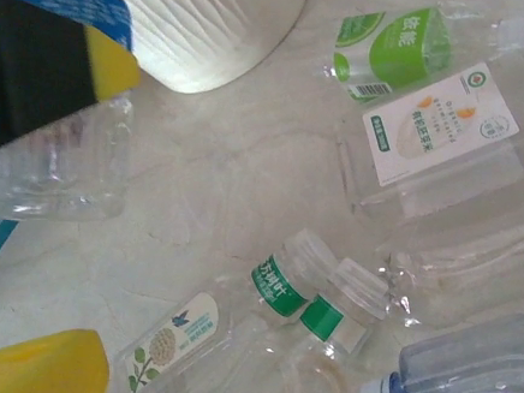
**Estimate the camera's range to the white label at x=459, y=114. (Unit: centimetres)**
29.1

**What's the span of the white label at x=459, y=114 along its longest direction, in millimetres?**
86

